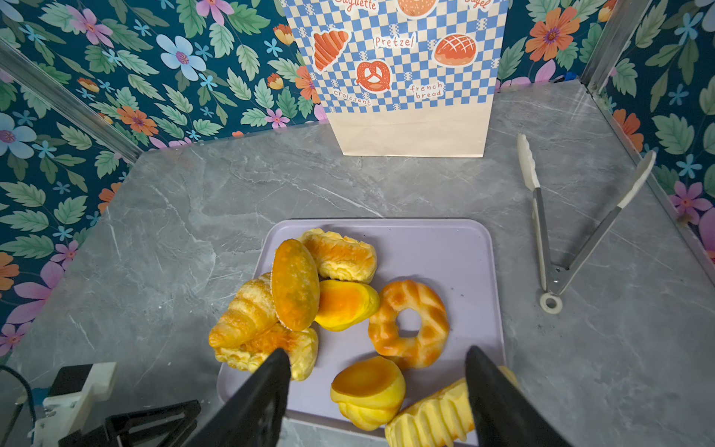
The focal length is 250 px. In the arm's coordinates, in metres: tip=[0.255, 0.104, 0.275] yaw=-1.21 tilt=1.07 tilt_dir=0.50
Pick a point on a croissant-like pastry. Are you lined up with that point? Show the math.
Croissant-like pastry: at (346, 258)
Spot straight below the gripper: (424, 382)
Offset right in the picture ≈ -0.091 m
Offset up in the picture ≈ 0.144 m
Picture right, in the arm's axes = (cos(yaw), sin(yaw)) = (cos(-1.21), sin(-1.21)) = (0.353, -0.936)
Picture up, in the arm's axes = (-sin(yaw), cos(yaw)) = (0.936, 0.353)
Move = offset right × picture right + offset up × picture up = -0.091 × (0.353, -0.936) + 0.144 × (0.936, 0.353) = (0.103, 0.136) m
Target = tip + move = (0.255, 0.104) + (0.103, 0.136) = (0.358, 0.240) m
Length of the move = √(0.103² + 0.136²) = 0.171 m
Lined up (within 0.02 m)? 0.171 ≥ 0.02, so no
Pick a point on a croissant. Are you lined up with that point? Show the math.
Croissant: at (249, 317)
Spot straight below the gripper: (424, 382)
Offset right in the picture ≈ -0.207 m
Offset up in the picture ≈ 0.067 m
Picture right, in the arm's axes = (cos(yaw), sin(yaw)) = (cos(-1.21), sin(-1.21)) = (0.353, -0.936)
Picture up, in the arm's axes = (-sin(yaw), cos(yaw)) = (0.936, 0.353)
Move = offset right × picture right + offset up × picture up = -0.207 × (0.353, -0.936) + 0.067 × (0.936, 0.353) = (-0.010, 0.217) m
Target = tip + move = (0.255, 0.104) + (-0.010, 0.217) = (0.245, 0.321) m
Length of the move = √((-0.010)² + 0.217²) = 0.217 m
Lined up (within 0.02 m)? 0.217 ≥ 0.02, so no
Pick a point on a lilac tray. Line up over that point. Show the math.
Lilac tray: at (438, 252)
Spot straight below the gripper: (424, 382)
Offset right in the picture ≈ 0.040 m
Offset up in the picture ≈ 0.159 m
Picture right, in the arm's axes = (cos(yaw), sin(yaw)) = (cos(-1.21), sin(-1.21)) = (0.353, -0.936)
Picture up, in the arm's axes = (-sin(yaw), cos(yaw)) = (0.936, 0.353)
Move = offset right × picture right + offset up × picture up = 0.040 × (0.353, -0.936) + 0.159 × (0.936, 0.353) = (0.163, 0.019) m
Target = tip + move = (0.255, 0.104) + (0.163, 0.019) = (0.418, 0.123) m
Length of the move = √(0.163² + 0.019²) = 0.164 m
Already lined up (within 0.02 m)? 0.164 ≥ 0.02, so no
